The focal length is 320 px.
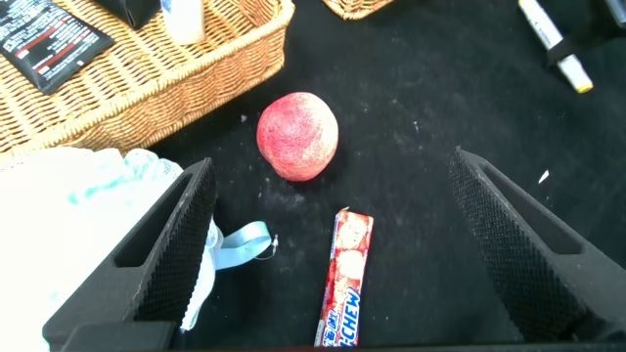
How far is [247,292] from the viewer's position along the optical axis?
246mm

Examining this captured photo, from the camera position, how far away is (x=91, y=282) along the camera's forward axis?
68mm

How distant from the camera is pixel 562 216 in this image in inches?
12.59

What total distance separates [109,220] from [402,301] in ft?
0.732

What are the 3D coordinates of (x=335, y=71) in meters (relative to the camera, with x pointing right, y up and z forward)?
(0.032, 0.112, 0.343)

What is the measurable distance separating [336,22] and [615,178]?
36.1 cm

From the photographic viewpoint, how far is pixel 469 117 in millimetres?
349

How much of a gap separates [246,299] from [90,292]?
0.193 metres

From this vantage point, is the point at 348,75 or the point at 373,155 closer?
the point at 373,155

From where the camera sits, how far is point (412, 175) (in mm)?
309

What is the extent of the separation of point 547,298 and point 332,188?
22.0 centimetres

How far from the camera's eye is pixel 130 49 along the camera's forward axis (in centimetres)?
30.1

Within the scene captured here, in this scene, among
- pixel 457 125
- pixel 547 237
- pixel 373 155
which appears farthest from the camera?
pixel 457 125

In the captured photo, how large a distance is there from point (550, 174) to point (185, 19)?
1.322 feet

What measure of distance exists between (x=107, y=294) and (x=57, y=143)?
18.6 centimetres

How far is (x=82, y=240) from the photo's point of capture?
150mm

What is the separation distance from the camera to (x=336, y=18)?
1.226ft

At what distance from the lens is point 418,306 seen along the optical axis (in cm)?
26.3

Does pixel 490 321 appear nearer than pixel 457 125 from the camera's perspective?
Yes

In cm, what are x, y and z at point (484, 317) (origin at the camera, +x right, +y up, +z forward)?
(15.2, -12.2, 26.8)

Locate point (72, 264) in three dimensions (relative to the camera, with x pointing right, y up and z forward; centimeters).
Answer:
(-11.1, -4.3, 14.8)

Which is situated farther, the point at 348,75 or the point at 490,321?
the point at 348,75

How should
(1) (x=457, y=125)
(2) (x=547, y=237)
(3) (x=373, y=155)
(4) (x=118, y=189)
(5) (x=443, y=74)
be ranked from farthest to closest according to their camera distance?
(5) (x=443, y=74)
(1) (x=457, y=125)
(3) (x=373, y=155)
(4) (x=118, y=189)
(2) (x=547, y=237)
